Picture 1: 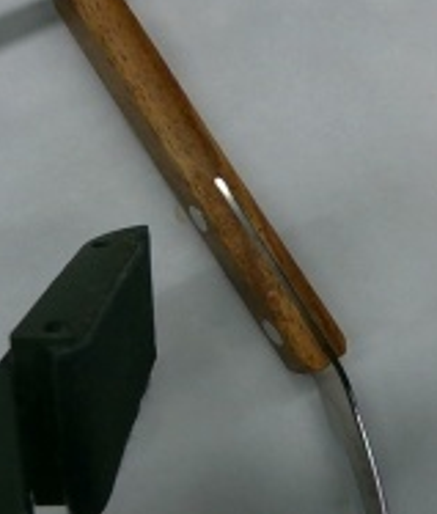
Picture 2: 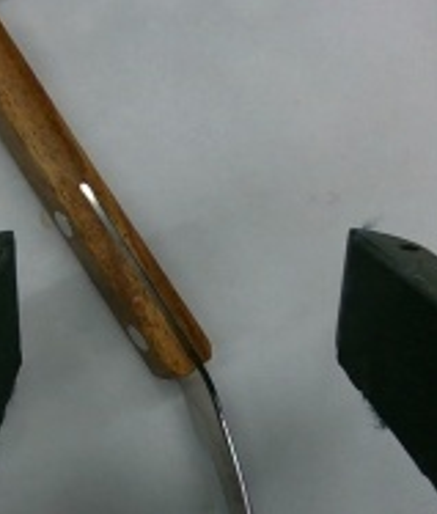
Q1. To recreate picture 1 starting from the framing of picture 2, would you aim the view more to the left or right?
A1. left

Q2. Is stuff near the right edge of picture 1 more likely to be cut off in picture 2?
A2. no

